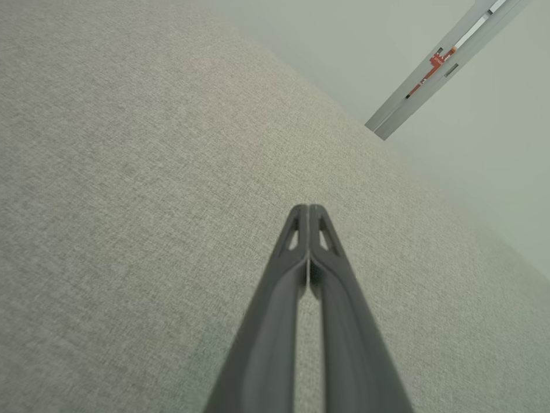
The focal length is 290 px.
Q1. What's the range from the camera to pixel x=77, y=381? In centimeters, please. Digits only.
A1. 12.3

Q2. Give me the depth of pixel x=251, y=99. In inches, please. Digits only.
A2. 11.5

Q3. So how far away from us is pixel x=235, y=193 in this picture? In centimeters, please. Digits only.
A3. 20.9

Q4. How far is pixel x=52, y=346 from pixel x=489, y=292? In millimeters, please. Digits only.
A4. 386

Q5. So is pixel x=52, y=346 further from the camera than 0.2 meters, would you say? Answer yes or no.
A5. No.

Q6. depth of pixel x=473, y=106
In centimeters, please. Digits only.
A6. 64.9

